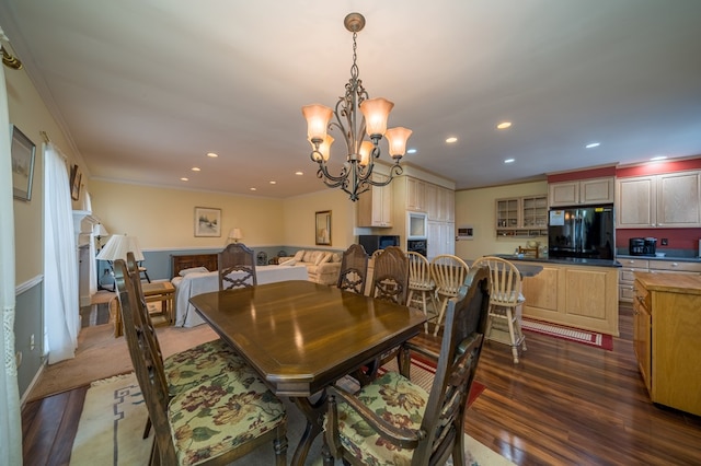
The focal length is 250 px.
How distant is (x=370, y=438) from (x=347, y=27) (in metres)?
2.11

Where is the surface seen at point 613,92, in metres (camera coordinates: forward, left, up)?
(2.17, -2.30, 1.23)

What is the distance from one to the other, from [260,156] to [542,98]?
3.69 meters

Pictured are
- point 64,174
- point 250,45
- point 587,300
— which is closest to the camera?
point 250,45

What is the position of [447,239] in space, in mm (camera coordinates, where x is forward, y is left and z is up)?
(5750, -2235, -139)

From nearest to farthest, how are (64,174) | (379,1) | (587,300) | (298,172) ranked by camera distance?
(379,1), (64,174), (587,300), (298,172)

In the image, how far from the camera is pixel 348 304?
1.84 metres

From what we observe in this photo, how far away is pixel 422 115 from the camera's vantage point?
8.63 feet

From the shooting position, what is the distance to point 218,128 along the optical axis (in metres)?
2.97

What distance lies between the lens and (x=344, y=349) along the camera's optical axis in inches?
44.6

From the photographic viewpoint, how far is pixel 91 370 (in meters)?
2.36

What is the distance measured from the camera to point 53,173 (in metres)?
2.41

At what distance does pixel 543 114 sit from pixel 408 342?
108 inches

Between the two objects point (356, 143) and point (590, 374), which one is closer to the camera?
point (356, 143)

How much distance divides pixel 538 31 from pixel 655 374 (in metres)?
2.55

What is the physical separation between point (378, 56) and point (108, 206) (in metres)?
6.89

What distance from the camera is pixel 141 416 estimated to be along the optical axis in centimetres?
178

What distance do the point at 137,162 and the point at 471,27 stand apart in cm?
531

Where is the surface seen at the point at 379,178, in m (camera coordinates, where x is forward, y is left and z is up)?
(4.55, -0.53, 0.99)

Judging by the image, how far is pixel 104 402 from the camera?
75.8 inches

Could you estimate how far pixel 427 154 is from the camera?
393 cm

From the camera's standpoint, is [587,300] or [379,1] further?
[587,300]

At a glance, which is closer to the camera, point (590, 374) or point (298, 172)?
point (590, 374)
